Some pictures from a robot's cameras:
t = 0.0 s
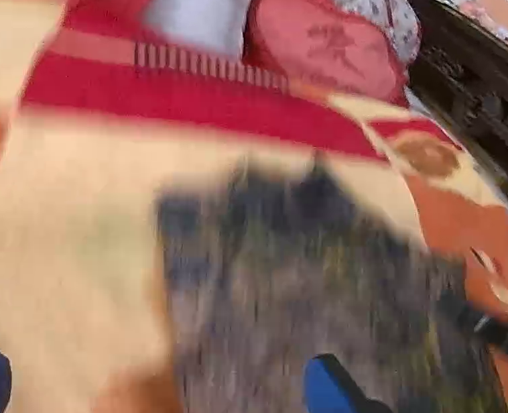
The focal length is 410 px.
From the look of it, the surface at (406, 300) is 23cm from the camera.
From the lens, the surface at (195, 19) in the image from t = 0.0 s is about 63cm away.
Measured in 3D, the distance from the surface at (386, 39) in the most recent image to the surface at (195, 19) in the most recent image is 49cm.
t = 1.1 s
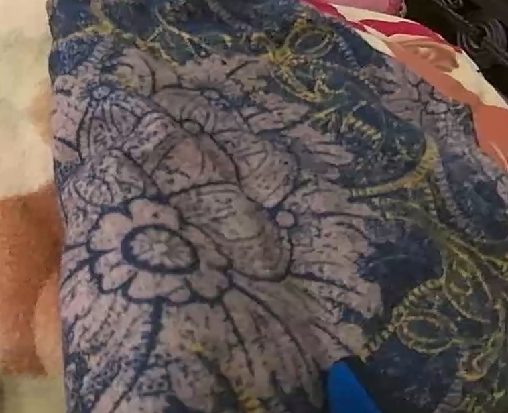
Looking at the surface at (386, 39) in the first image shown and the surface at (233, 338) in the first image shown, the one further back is the surface at (386, 39) in the first image shown.
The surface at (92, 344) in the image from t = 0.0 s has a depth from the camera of 16cm.
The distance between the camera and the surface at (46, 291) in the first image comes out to 16cm.
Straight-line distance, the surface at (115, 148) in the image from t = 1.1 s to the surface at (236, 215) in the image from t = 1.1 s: 4cm.
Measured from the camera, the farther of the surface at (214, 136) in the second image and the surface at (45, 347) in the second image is the surface at (214, 136) in the second image.
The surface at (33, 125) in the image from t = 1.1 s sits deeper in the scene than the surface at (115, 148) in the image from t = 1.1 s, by 2cm.
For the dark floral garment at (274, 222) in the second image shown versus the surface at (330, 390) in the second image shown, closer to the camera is the surface at (330, 390) in the second image shown.
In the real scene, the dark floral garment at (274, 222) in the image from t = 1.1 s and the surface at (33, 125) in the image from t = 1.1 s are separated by 9cm, point to point.
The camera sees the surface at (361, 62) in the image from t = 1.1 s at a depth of 17cm.
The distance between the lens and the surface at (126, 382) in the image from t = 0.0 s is 16cm.
